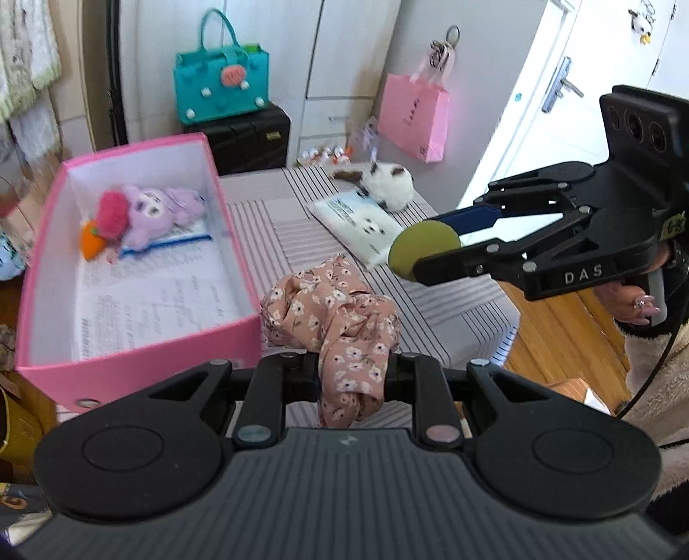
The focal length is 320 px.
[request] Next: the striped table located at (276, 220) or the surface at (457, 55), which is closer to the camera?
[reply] the striped table located at (276, 220)
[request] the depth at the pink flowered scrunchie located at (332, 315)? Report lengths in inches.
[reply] 4.7 in
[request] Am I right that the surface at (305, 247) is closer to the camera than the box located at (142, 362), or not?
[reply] no
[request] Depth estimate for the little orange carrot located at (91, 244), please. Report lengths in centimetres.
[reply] 30.3 cm
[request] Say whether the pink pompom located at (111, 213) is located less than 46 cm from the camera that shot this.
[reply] yes
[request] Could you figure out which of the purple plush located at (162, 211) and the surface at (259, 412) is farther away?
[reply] the purple plush located at (162, 211)
